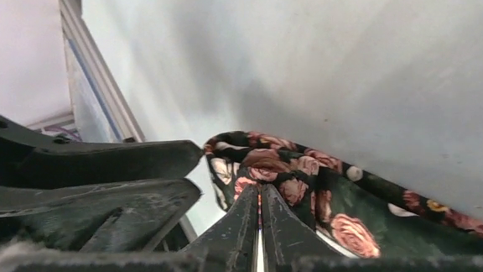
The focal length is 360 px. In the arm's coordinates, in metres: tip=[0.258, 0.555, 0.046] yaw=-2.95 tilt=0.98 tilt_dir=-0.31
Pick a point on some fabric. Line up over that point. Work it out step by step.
Fabric: pixel (384, 221)
Where the gripper would land: (288, 176)
Offset right in the picture ≈ 0.045 m
Offset up in the picture ≈ 0.002 m
Picture right, in the arm's axes = (cos(yaw), sin(yaw)) = (cos(-2.95), sin(-2.95)) = (-0.982, -0.190)
Picture up, in the arm's axes = (-sin(yaw), cos(yaw)) = (0.190, -0.982)
Move = offset right · picture right + offset up · picture up = 0.045 · (-0.982, -0.190) + 0.002 · (0.190, -0.982) = (-0.044, -0.011) m
New position = tip + move = (0.258, 0.555) + (-0.044, -0.011) = (0.214, 0.544) m
Distance to move = √((-0.044)² + (-0.011)²) = 0.045 m
Lined up before moving (within 0.02 m)? 0.045 ≥ 0.02, so no
